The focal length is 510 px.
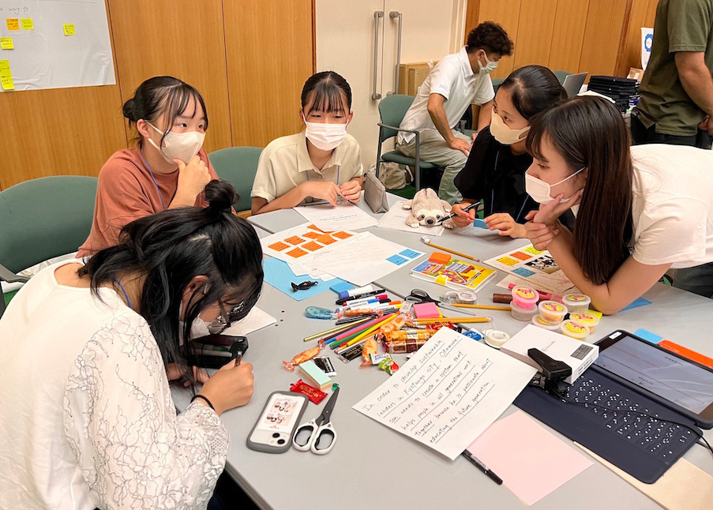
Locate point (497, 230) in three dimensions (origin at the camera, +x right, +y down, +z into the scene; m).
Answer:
(0.51, -0.09, 1.85)

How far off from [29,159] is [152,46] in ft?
2.99

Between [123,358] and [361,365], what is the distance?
0.51m

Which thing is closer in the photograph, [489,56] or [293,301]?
[293,301]

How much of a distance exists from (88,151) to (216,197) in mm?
2281

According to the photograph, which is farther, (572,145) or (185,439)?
(572,145)

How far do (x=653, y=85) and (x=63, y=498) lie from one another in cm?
306

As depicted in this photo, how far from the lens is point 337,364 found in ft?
3.78

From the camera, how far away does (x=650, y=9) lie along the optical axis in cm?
572

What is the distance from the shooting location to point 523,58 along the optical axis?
5352 millimetres

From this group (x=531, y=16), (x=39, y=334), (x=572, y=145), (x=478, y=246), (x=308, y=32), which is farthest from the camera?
(x=531, y=16)

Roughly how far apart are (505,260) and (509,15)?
13.8ft

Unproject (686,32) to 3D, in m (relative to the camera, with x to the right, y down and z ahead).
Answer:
(1.57, -1.06, 2.42)

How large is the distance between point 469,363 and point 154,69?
2645 mm

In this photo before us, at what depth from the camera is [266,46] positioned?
11.1 ft

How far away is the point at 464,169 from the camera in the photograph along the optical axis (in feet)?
7.36

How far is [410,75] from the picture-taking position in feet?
15.0

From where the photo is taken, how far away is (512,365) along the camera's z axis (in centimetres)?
112

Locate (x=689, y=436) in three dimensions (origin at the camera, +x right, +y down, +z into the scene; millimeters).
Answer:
(614, 336, 939)

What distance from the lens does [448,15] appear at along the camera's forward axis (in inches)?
193

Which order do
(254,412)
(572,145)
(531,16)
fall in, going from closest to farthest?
(254,412) → (572,145) → (531,16)

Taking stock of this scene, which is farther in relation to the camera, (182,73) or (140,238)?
(182,73)

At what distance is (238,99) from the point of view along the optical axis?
11.0 ft
